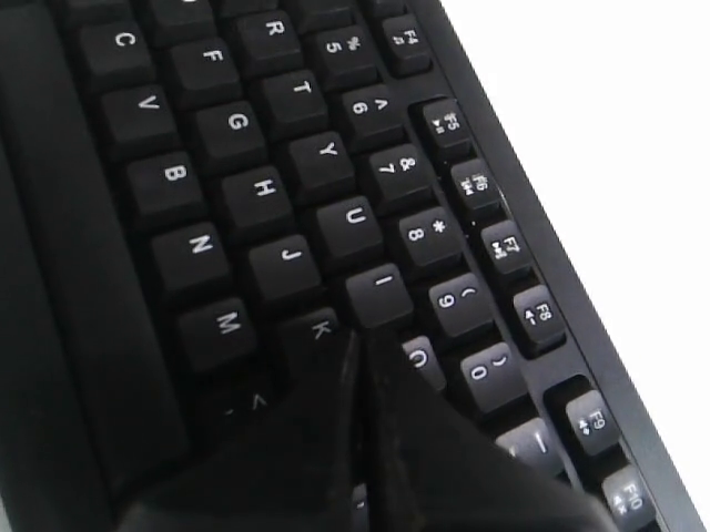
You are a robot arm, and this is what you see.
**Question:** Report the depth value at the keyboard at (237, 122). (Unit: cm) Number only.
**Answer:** 13.9

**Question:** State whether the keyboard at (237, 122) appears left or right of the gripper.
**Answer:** left

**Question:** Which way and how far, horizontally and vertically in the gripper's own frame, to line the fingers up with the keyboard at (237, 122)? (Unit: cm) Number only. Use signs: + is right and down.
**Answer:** [-3.1, -5.4]

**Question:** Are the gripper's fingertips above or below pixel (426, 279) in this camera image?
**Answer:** below

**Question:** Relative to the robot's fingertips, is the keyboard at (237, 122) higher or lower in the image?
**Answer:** higher

